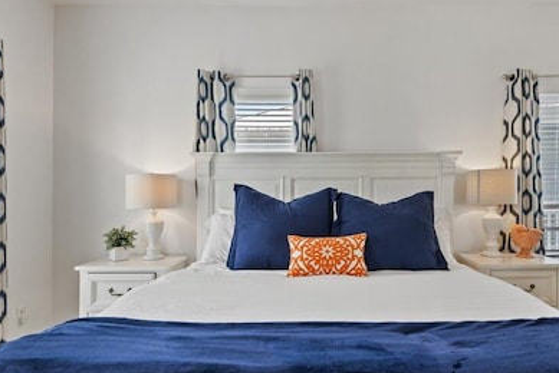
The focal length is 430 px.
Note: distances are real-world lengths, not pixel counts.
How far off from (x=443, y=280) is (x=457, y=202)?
138 centimetres

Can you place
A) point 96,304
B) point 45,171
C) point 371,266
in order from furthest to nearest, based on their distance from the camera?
point 45,171 > point 96,304 > point 371,266

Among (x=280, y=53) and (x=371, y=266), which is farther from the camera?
(x=280, y=53)

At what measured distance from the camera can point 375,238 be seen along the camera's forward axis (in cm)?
241

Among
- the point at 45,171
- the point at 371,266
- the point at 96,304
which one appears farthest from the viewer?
the point at 45,171

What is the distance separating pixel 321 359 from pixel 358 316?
0.48m

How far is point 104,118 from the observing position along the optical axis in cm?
358

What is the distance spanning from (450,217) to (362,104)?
112cm

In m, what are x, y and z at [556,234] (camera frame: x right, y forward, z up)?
(2.25, 3.22, -0.39)

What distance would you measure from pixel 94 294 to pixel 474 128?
3050 millimetres

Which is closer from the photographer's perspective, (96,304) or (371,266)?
(371,266)

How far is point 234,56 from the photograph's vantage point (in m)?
3.49

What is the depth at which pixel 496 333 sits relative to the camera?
1244mm

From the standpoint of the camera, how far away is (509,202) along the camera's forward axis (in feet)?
9.81

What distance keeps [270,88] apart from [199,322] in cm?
228

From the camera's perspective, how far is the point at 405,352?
1117 mm

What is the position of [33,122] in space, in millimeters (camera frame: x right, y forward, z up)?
(-1776, 3409, 462)

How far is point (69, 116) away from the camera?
3602mm

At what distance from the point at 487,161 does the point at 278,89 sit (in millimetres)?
1771

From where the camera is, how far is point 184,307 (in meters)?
1.74

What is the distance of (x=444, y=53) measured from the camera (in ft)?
10.9

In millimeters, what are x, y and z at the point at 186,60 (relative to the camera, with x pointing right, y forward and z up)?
(-716, 3537, 988)

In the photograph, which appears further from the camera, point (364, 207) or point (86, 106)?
point (86, 106)
